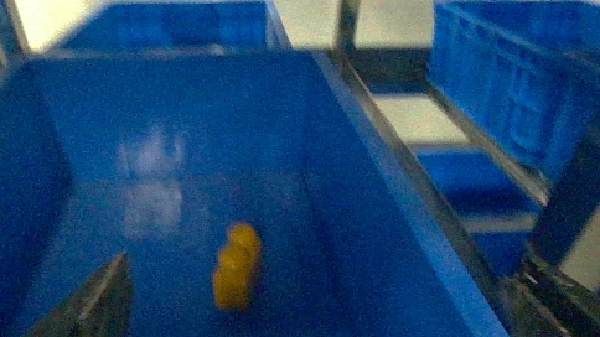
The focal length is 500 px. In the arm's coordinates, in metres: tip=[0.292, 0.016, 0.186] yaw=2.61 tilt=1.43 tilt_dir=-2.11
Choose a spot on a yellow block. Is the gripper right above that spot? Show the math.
Yellow block: pixel (236, 265)
Going straight down, the gripper lands: below the image
Gap right in the image ≈ -0.035 m
Gap up in the image ≈ 0.229 m
Image right, in the arm's axes = (cos(yaw), sin(yaw)) = (cos(2.61), sin(2.61)) = (-0.862, 0.507)
Image up, in the arm's axes = (-sin(yaw), cos(yaw)) = (-0.507, -0.862)
Move = gap right × image right + gap up × image up = -0.035 × (-0.862, 0.507) + 0.229 × (-0.507, -0.862) = (-0.086, -0.215) m
Goal = tip + move = (0.292, 0.016) + (-0.086, -0.215) = (0.206, -0.199) m
Distance to move = √((-0.086)² + (-0.215)²) = 0.232 m
Lined up (within 0.02 m)? 0.232 ≥ 0.02, so no
